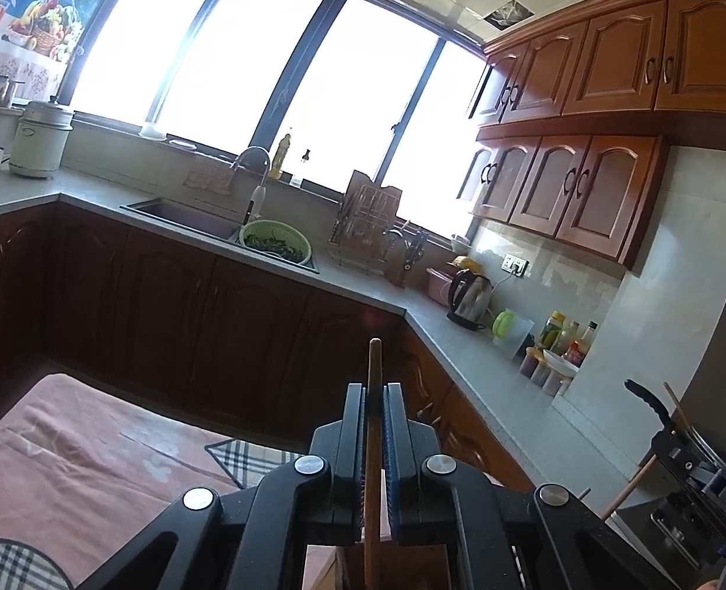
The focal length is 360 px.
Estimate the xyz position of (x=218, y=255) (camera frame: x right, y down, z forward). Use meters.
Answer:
(-0.422, -0.117, 1.032)

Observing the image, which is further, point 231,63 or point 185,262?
point 231,63

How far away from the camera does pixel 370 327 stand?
1127mm

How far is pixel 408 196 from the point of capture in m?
1.695

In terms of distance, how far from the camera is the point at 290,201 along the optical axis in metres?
1.525

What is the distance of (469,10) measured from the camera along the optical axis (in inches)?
52.82

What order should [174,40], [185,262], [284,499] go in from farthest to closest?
1. [174,40]
2. [185,262]
3. [284,499]

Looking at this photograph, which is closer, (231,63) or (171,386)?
(171,386)

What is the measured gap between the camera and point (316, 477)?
0.235 feet

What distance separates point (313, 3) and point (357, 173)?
3.257ft

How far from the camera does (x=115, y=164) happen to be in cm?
141.3

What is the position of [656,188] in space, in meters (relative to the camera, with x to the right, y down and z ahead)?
(0.829, -0.308, 0.789)

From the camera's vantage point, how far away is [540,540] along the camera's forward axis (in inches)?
2.26

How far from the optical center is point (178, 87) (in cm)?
148.6

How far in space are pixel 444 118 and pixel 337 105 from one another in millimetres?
519

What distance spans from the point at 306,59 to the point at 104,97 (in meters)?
1.098

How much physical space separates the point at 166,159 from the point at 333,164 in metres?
0.782

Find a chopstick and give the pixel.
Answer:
(372,518)
